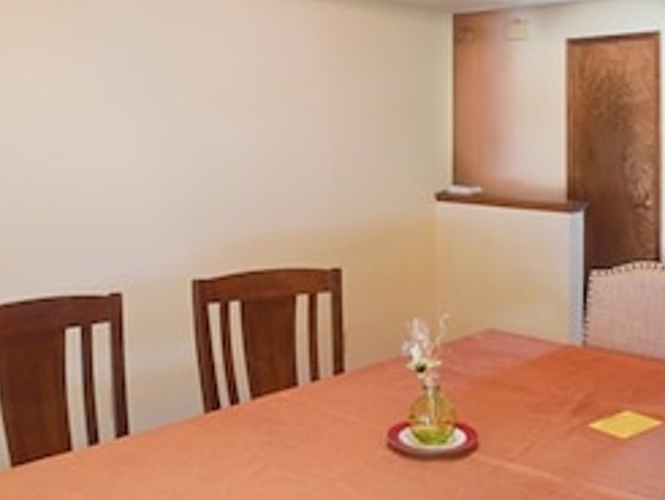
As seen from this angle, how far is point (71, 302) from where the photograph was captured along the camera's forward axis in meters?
2.07

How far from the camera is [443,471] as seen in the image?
5.27 ft

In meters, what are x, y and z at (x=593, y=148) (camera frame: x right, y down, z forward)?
(1.56, -0.61, 4.40)

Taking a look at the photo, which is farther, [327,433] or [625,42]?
[625,42]

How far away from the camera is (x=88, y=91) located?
3112 mm

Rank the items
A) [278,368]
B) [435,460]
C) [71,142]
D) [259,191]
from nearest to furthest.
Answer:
[435,460], [278,368], [71,142], [259,191]

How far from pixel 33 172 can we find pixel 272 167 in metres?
1.14

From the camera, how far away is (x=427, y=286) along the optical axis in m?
4.66

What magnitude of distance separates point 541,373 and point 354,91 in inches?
91.8

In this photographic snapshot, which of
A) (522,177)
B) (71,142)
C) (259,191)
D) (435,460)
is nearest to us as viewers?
(435,460)

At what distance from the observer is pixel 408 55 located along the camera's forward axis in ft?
14.4

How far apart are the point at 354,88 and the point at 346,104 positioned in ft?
0.36

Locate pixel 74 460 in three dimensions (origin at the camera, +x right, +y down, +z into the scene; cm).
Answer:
(-53, 42, 172)

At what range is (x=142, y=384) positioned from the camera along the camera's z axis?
3439 millimetres

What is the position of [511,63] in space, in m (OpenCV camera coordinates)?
(1.12, -1.16, 4.55)

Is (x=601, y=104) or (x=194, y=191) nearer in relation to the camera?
(x=194, y=191)

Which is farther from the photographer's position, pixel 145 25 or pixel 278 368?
pixel 145 25

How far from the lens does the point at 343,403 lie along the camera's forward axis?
200 centimetres

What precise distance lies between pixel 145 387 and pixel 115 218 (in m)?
0.74

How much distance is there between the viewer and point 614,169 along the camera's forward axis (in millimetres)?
4351

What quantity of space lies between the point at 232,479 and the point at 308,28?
8.94 feet

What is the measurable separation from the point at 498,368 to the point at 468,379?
0.42ft

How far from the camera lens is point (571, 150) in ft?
14.7
